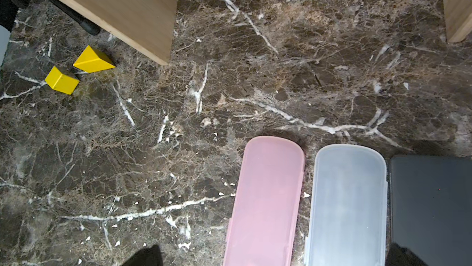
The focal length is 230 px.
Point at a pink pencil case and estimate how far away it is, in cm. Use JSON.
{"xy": [263, 221], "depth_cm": 26.3}
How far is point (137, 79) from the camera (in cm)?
37.5
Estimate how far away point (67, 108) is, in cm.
40.5
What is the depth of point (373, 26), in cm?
29.0
